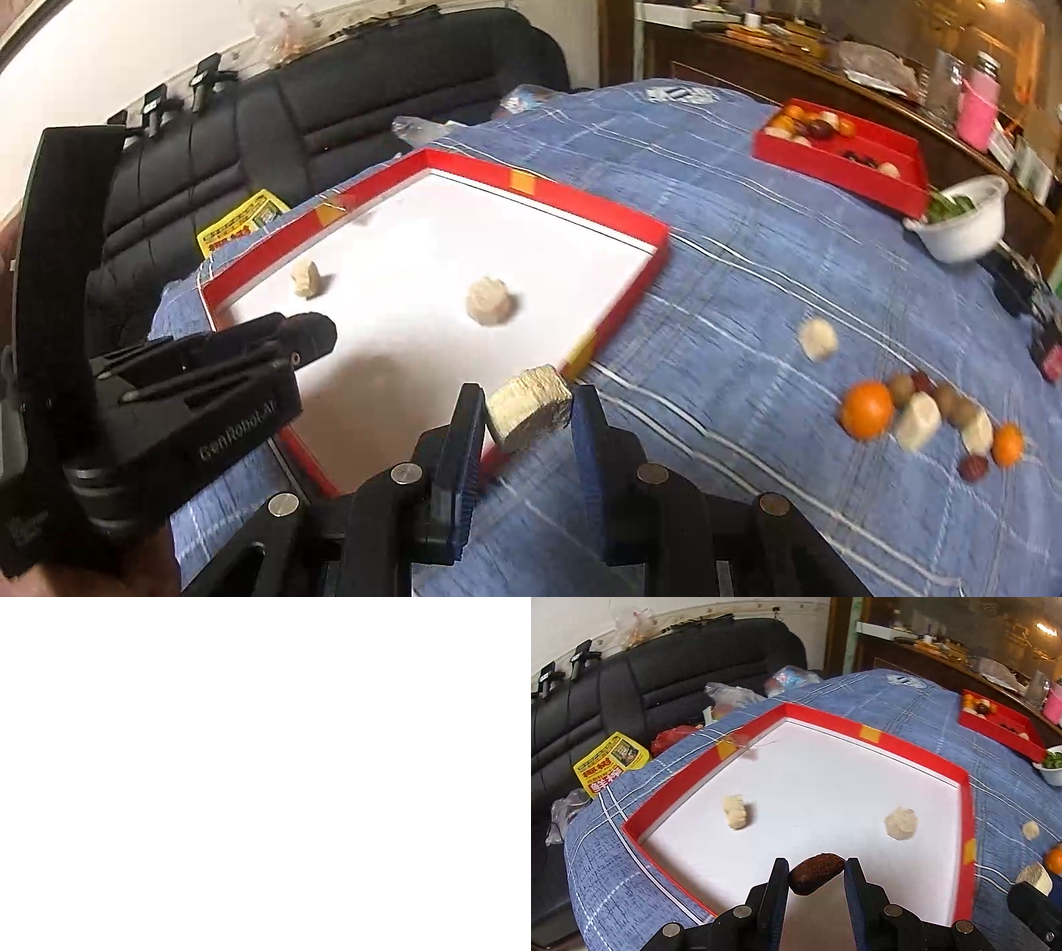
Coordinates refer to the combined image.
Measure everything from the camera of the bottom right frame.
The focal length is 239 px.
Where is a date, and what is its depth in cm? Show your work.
Location: (817, 874)
Opposite edges: (807, 859), (824, 884)
Apparent size = √((824 − 807)² + (884 − 859)²) = 30 px
Actual size ≈ 1.5 cm
Depth = focal length × actual size / apparent size = 239 × 1.5 / 30 = 11.9 cm
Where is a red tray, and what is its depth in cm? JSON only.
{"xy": [967, 801], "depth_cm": 21.9}
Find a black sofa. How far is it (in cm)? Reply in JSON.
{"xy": [656, 678], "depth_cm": 73.2}
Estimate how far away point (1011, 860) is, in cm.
19.3
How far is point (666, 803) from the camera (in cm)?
18.5
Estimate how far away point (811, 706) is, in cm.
37.1
